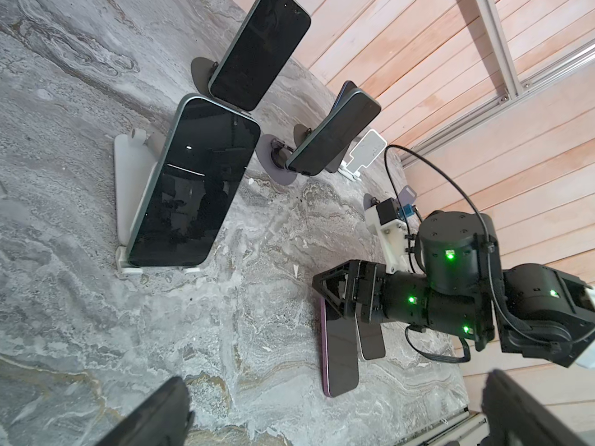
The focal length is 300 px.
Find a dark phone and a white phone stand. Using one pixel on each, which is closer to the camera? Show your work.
Dark phone: pixel (339, 362), depth ≈ 41.4 cm
White phone stand: pixel (369, 148), depth ≈ 63.5 cm
Compare the depths: 41.4 < 63.5
Closer to the camera: dark phone
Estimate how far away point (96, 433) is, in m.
0.210
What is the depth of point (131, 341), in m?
0.246
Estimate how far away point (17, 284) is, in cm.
20.9
